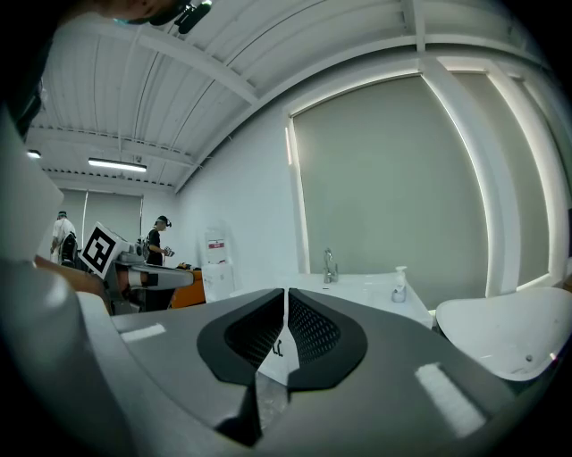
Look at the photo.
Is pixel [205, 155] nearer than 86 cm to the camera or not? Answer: no
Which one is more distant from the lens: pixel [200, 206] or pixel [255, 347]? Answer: pixel [200, 206]
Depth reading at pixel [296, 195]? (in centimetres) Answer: 121 cm
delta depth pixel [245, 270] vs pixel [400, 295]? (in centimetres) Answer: 101 cm
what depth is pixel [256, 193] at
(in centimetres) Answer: 140 cm
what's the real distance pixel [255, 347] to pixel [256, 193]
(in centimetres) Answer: 143 cm
